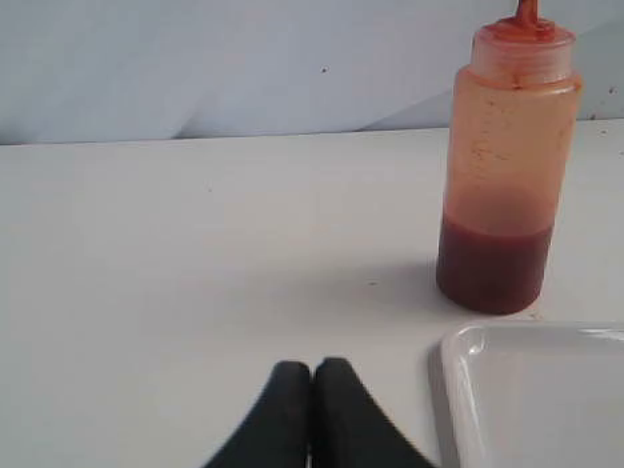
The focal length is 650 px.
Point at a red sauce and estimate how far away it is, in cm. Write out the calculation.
Pixel: (491, 274)
Opposite edges: (438, 265), (543, 272)
Apparent size = sqrt((543 - 438)**2 + (272 - 265)**2) = 105 px
Physical size ~ 6.8 cm
Depth = focal length * physical size / apparent size = 650 * 6.8 / 105 = 42.1 cm
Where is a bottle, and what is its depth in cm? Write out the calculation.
Pixel: (518, 94)
Opposite edges: (451, 127), (567, 152)
Apparent size = sqrt((567 - 451)**2 + (152 - 127)**2) = 119 px
Physical size ~ 6.8 cm
Depth = focal length * physical size / apparent size = 650 * 6.8 / 119 = 37.1 cm
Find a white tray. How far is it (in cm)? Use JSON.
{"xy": [595, 431], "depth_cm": 35.3}
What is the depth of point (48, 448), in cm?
36.1
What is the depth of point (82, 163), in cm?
67.2
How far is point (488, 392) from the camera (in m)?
0.380
